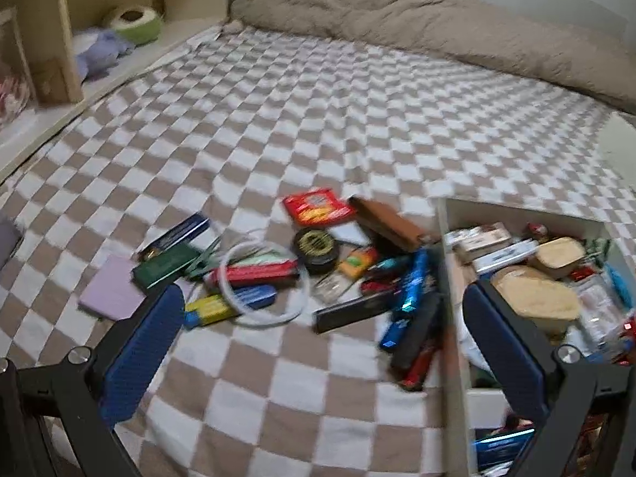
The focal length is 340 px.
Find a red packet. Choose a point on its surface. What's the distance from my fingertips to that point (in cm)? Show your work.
Where the fingertips would meet: pixel (319, 275), depth ≈ 13.1 cm
Red packet: pixel (316, 209), depth ≈ 36.8 cm
Ahead = object depth - fingertip depth = 36.8 - 13.1 = 23.7 cm
Right of the fingertips ≈ -0.4 cm
Down from the fingertips ≈ -1.2 cm
Distance = √(ahead² + right² + down²) = √(23.7² + (-0.4)² + (-1.2)²) = 23.7 cm
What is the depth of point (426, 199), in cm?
42.7
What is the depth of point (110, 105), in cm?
49.6
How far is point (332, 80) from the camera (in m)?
0.709
